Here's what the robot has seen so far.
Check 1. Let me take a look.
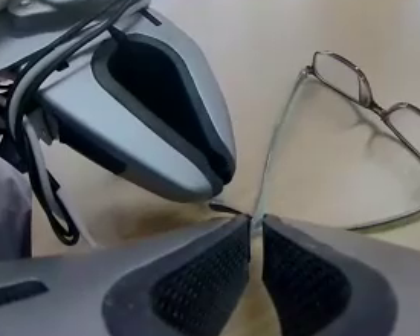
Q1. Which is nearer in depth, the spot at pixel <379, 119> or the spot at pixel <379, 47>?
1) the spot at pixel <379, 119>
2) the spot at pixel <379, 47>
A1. 1) the spot at pixel <379, 119>

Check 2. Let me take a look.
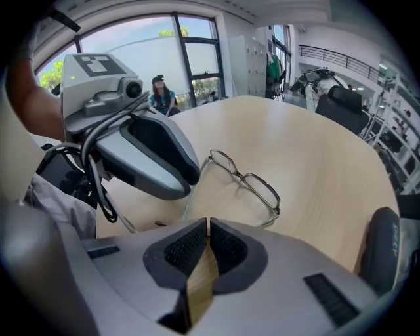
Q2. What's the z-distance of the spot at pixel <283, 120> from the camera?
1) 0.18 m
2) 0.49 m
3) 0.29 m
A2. 3) 0.29 m

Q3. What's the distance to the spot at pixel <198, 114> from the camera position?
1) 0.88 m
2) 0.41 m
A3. 2) 0.41 m

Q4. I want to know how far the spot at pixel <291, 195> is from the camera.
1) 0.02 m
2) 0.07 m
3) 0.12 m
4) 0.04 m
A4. 3) 0.12 m

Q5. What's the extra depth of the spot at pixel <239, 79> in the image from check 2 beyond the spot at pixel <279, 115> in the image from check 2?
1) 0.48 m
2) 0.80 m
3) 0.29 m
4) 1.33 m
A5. 4) 1.33 m

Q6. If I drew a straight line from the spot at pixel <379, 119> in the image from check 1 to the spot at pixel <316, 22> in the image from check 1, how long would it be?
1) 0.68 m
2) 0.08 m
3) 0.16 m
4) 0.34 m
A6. 3) 0.16 m

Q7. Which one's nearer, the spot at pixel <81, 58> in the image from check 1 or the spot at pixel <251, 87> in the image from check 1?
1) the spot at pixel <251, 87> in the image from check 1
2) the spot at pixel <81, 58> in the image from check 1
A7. 2) the spot at pixel <81, 58> in the image from check 1

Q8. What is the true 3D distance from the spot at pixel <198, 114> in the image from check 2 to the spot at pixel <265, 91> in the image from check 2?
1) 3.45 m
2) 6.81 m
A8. 1) 3.45 m

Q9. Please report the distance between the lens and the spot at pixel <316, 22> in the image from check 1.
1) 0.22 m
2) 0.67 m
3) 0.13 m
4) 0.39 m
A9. 1) 0.22 m

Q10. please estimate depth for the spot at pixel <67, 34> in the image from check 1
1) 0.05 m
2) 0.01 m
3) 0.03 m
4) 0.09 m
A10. 4) 0.09 m

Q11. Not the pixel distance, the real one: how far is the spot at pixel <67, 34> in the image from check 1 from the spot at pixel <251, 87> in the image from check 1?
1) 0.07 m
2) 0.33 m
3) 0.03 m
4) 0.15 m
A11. 4) 0.15 m

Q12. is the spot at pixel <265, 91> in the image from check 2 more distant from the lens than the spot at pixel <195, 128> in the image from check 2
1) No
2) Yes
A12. 2) Yes

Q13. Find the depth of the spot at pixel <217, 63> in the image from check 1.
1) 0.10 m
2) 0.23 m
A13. 2) 0.23 m

